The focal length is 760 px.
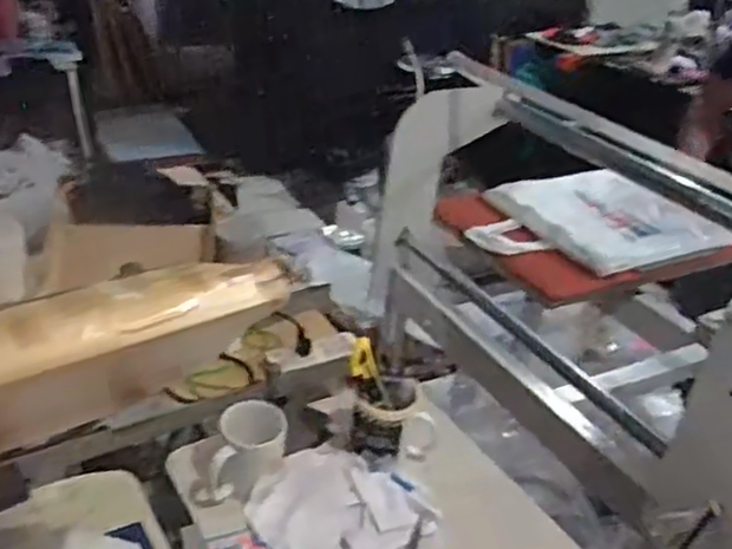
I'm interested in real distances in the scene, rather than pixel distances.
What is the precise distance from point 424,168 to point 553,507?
0.812 metres

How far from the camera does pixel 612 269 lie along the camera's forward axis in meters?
1.480

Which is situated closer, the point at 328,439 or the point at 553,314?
the point at 328,439

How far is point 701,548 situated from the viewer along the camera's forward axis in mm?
1062

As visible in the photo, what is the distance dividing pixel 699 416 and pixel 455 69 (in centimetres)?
74.8

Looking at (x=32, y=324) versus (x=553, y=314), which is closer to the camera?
(x=32, y=324)

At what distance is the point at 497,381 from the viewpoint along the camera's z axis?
1.398 m

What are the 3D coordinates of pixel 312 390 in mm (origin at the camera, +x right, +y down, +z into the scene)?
(-83, 173, 1148)

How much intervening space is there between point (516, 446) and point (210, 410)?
0.934 metres

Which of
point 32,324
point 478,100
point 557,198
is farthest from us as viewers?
point 557,198

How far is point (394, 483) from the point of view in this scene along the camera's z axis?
0.991 metres

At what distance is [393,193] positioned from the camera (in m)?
1.511

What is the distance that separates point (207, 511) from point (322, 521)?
142 mm

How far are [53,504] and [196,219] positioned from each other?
0.695m

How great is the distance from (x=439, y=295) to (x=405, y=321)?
154 millimetres

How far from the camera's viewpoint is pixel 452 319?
1.434m

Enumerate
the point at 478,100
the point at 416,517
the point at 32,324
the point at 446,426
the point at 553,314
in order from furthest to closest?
1. the point at 553,314
2. the point at 478,100
3. the point at 446,426
4. the point at 416,517
5. the point at 32,324

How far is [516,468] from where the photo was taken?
180.1cm

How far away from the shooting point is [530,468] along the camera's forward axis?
69.63 inches

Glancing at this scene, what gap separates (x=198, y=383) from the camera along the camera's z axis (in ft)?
3.604

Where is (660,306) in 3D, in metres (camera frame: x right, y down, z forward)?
(0.570, 0.059, 1.559)

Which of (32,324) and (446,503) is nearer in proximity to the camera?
(32,324)

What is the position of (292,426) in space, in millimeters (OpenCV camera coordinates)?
(-105, 211, 1062)
